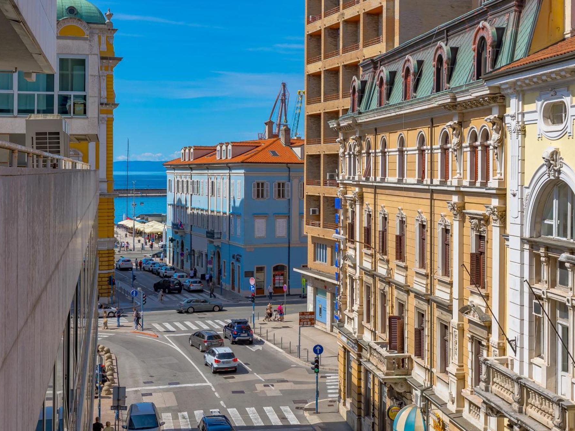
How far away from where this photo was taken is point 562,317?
1940 centimetres

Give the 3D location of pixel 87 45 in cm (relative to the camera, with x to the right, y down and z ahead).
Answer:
(-848, -724, 3188)

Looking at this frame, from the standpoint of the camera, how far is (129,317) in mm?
66926

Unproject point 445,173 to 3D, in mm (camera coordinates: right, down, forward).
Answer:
(5722, -1533, 26926)

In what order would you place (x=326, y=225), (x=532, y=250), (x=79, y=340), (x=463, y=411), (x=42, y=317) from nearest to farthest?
(x=42, y=317) → (x=79, y=340) → (x=532, y=250) → (x=463, y=411) → (x=326, y=225)

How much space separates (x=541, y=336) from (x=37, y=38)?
1489cm

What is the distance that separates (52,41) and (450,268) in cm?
1553

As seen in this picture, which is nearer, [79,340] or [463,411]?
[79,340]

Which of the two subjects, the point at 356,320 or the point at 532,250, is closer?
the point at 532,250

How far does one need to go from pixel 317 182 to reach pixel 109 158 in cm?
2306

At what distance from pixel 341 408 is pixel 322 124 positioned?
23.9 meters

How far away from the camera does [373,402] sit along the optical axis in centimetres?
3450

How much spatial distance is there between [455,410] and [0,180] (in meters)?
23.6

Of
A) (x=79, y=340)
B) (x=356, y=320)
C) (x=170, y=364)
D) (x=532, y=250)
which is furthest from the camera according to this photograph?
(x=170, y=364)

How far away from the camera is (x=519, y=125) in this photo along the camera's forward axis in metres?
21.0

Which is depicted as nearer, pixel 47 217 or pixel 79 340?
pixel 47 217

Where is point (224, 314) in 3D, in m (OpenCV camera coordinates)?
(-5.82, 9.09, 68.73)

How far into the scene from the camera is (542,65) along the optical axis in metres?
19.1

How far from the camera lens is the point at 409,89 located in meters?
30.8

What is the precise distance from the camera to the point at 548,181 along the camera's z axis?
774 inches

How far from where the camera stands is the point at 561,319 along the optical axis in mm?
19386

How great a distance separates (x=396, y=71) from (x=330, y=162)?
78.3 ft

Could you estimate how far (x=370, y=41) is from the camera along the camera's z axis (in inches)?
1905
